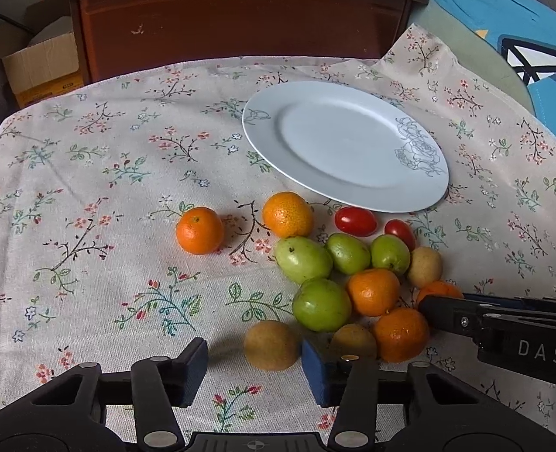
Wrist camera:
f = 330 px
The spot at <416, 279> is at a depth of 7.7 inches.
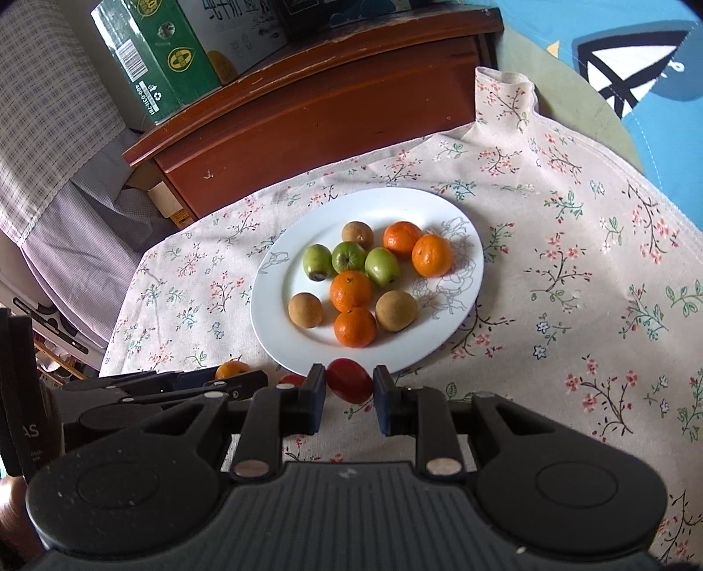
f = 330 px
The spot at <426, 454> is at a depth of 2.5 inches.
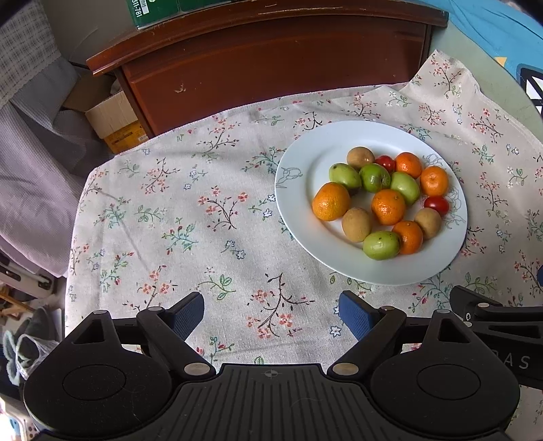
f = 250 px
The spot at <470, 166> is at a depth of 9.8 inches.
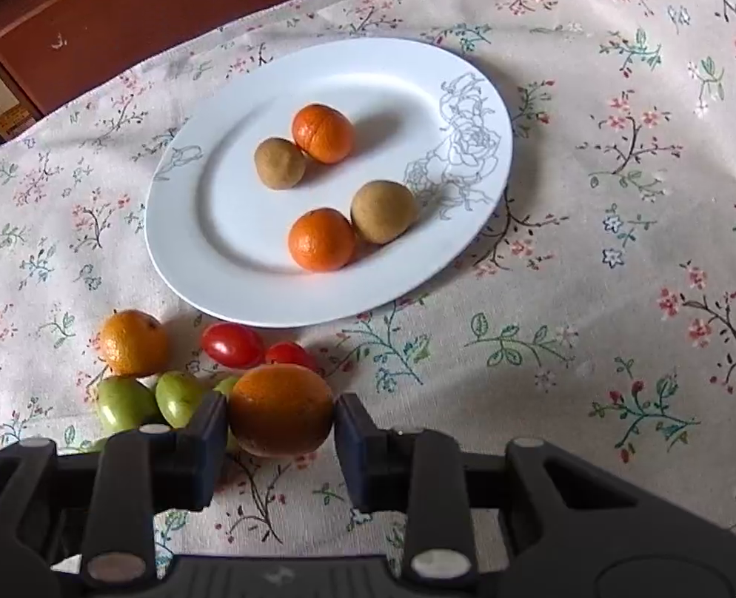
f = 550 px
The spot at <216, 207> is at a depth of 11.6 inches.
